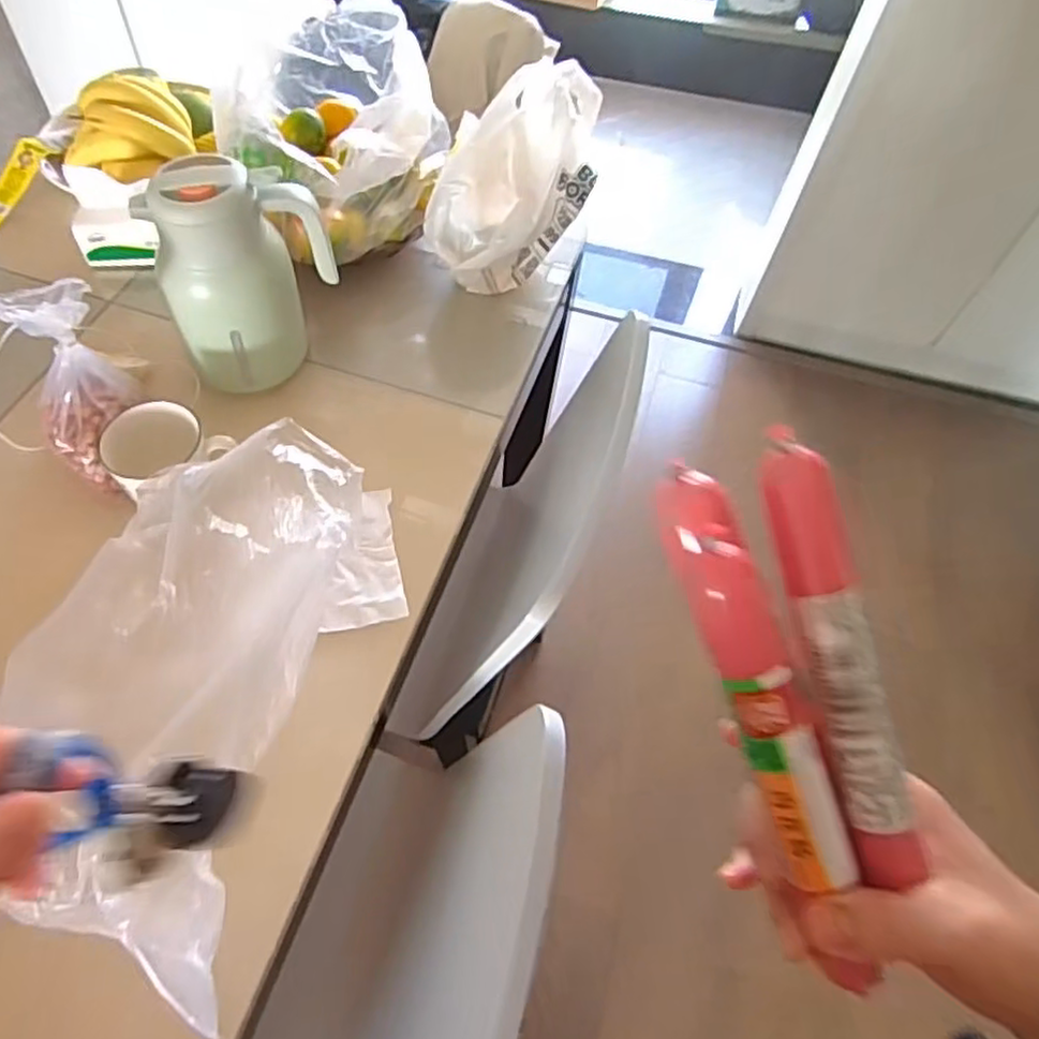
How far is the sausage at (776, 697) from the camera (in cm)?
23.7
